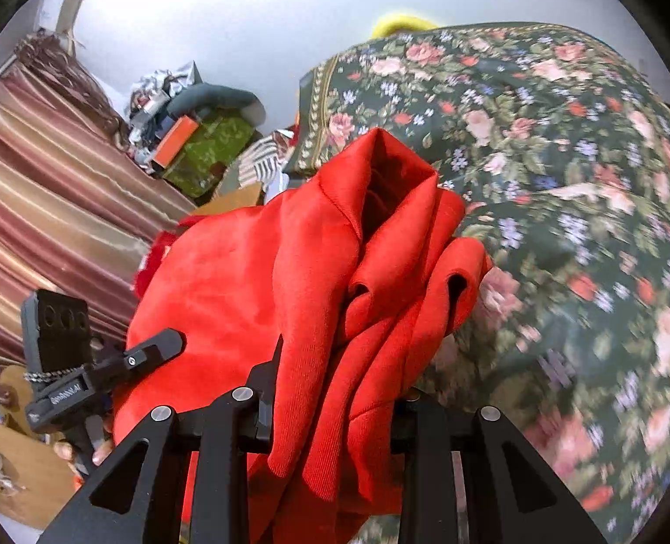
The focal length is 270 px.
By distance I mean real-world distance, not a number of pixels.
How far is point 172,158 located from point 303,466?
1437 millimetres

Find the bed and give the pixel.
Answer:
[548, 163]

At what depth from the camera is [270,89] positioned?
1193 millimetres

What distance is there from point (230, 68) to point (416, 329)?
63.12 inches

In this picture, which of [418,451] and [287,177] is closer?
[418,451]

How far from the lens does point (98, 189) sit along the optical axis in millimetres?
1076

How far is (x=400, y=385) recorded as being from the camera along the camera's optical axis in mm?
77

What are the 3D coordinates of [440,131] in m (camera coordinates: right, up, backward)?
(0.135, 0.177, -0.288)

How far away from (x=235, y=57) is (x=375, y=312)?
1.54 meters

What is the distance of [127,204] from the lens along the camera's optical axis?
4.021 feet

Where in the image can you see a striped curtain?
(46, 198)

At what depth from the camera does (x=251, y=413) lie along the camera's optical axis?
0.07 m

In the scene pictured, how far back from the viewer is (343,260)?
0.08 meters

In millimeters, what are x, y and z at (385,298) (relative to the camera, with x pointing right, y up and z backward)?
(15, -8, -79)

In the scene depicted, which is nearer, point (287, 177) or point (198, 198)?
point (287, 177)

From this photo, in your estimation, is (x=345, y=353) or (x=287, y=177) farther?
(x=287, y=177)

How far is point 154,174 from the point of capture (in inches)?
49.09

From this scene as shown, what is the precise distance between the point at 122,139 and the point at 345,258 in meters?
1.94

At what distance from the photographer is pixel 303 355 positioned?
0.234ft
